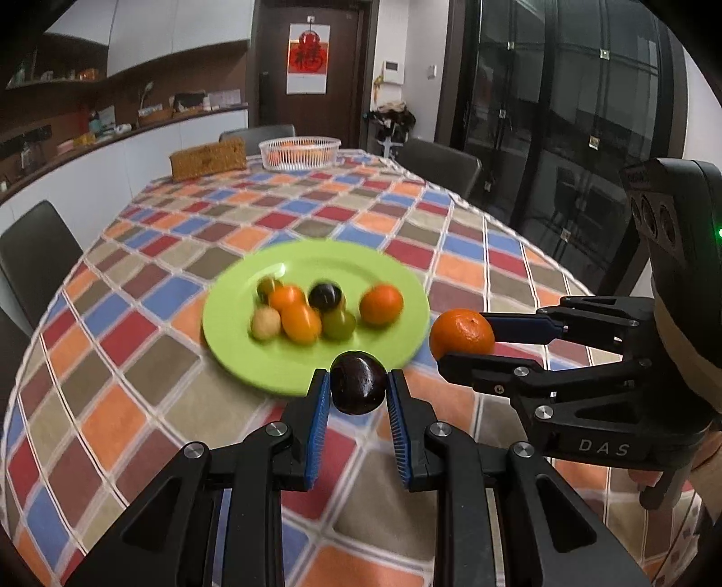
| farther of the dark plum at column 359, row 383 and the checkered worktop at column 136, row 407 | the checkered worktop |
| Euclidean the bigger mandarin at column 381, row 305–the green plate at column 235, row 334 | 13.2 cm |
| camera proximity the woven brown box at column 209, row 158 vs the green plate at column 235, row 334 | the green plate |
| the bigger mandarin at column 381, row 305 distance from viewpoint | 24.2 cm |
